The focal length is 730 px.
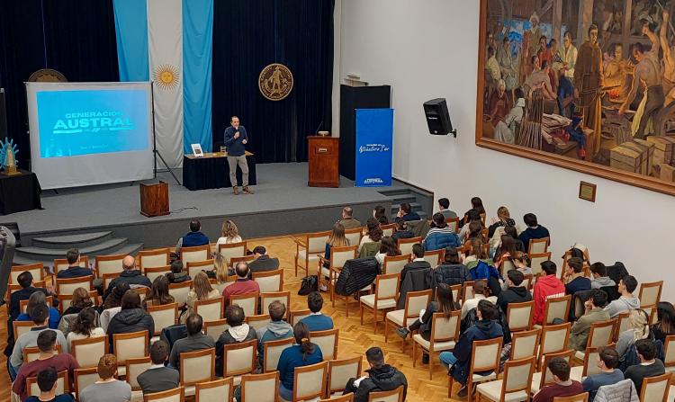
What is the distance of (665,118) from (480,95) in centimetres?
399

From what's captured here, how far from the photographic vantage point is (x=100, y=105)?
47.3 ft

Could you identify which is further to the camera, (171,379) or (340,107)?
(340,107)

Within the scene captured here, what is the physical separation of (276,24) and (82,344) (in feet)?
41.3

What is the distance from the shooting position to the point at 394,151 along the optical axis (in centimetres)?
1605

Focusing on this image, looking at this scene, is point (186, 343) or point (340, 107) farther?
point (340, 107)

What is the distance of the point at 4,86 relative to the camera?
1491 centimetres

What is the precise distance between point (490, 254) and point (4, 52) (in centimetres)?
1069

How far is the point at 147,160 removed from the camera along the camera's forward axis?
15312mm

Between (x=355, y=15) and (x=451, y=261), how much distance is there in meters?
10.1

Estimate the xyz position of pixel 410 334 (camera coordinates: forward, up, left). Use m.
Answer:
(8.46, -1.55, -0.85)

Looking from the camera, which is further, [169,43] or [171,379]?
[169,43]

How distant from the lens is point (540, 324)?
8.27 metres

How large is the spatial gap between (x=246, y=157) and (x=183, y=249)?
534 centimetres

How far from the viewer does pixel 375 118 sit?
15.3 meters

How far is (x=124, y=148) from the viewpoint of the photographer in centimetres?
1496

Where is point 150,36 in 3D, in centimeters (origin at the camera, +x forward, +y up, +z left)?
(1630, 369, 418)

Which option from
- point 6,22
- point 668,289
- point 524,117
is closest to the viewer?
point 668,289

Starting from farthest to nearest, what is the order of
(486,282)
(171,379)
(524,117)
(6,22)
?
1. (6,22)
2. (524,117)
3. (486,282)
4. (171,379)

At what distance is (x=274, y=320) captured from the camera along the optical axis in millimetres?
6984

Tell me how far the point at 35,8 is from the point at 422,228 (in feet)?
31.3

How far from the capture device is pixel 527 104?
11867mm

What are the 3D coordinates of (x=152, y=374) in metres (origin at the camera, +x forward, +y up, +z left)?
(6.03, -1.44, 1.53)
